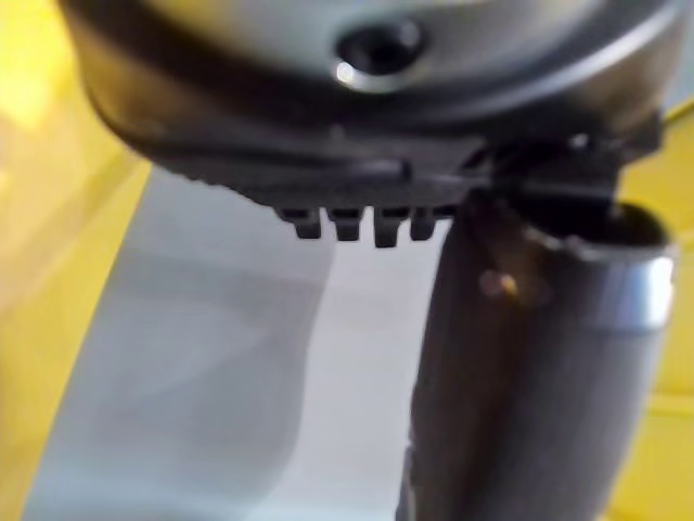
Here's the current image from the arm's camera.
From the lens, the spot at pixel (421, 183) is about 0.058 m away.
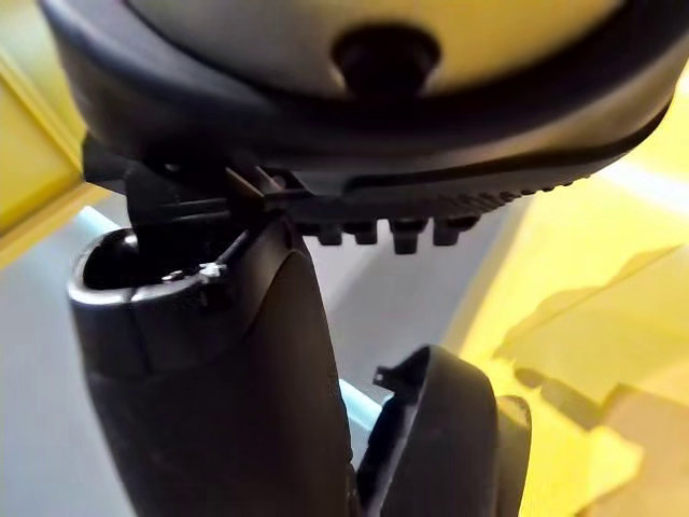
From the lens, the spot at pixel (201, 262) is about 0.061 m away.
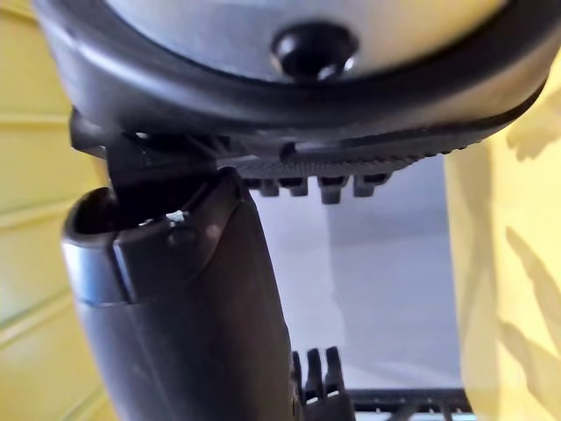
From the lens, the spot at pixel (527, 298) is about 0.147 m away.
